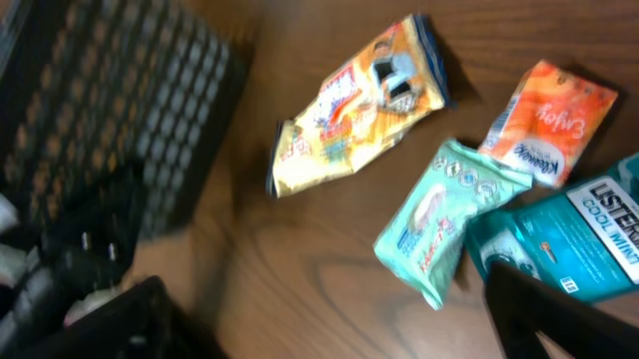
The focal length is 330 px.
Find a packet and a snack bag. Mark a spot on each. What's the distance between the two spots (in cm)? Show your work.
Packet: at (466, 184), depth ≈ 23.3 cm
Snack bag: at (544, 128), depth ≈ 21.3 cm
Difference across the image ≈ 5.7 cm
Depth difference = 23.3 - 21.3 = 2.0 cm
Total distance = √(difference across the image² + depth difference²) = √(5.7² + 2.0²) = 6.0 cm
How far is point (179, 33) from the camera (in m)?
0.424
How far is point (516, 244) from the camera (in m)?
0.204
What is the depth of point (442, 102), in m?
0.252
